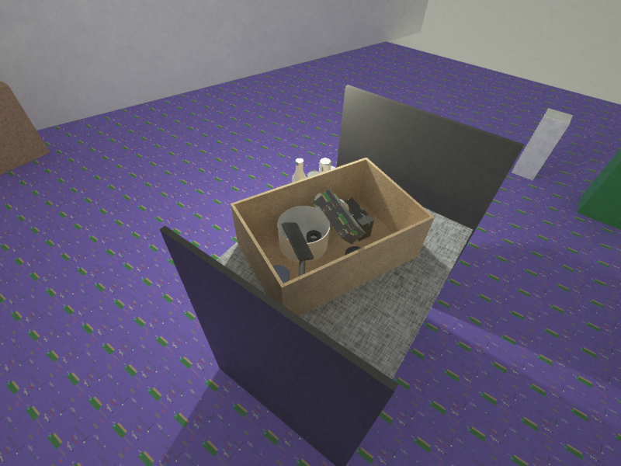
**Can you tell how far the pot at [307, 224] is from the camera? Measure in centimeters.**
143 cm.

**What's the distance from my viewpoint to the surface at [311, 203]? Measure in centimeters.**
142 cm.

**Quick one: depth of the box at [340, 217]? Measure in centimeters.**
113 cm.

